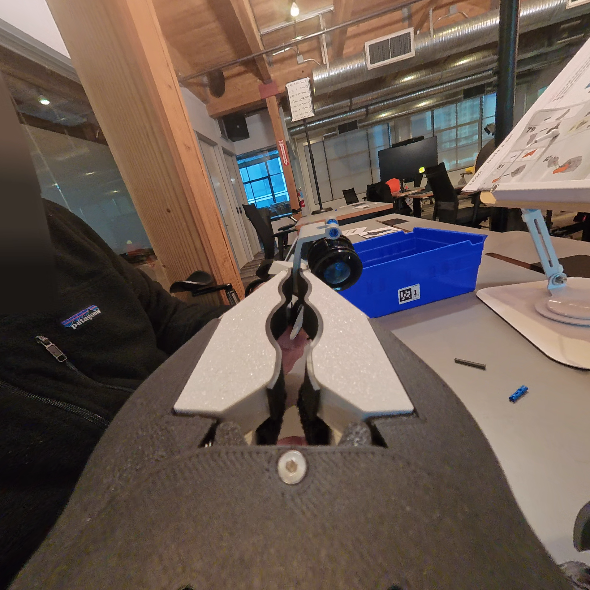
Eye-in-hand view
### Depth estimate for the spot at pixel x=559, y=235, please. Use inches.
Its depth is about 90.4 inches.

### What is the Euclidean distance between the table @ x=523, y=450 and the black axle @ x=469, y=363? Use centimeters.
They're about 10.8 centimeters apart.

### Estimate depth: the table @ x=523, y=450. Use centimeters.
I'd estimate 20.2 centimeters.

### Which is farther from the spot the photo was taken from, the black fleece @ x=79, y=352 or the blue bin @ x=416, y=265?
It would be the blue bin.

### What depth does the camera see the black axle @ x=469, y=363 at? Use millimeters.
Looks like 298 millimeters.

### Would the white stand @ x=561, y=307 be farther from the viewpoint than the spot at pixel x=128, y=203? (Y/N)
N

